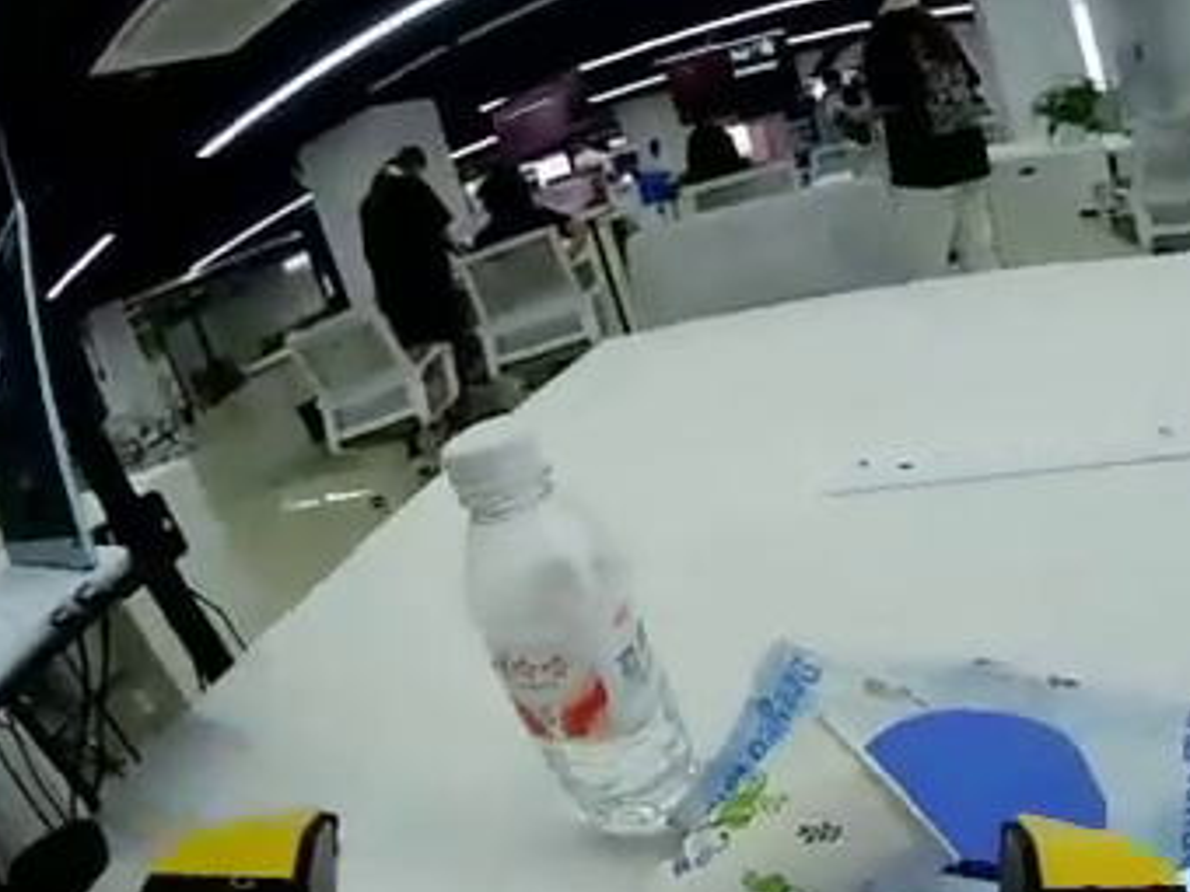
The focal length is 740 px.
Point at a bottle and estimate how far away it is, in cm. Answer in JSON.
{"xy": [544, 571], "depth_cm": 24.4}
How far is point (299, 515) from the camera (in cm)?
368.3
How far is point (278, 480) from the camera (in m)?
4.26
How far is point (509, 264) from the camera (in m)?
2.88
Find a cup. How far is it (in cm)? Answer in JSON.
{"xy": [785, 869], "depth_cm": 18.8}
